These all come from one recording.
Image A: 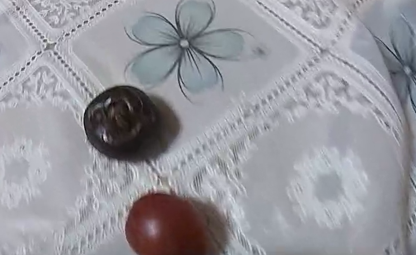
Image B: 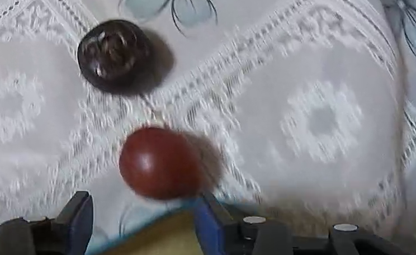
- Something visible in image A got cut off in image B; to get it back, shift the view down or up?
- Up
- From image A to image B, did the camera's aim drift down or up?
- Down
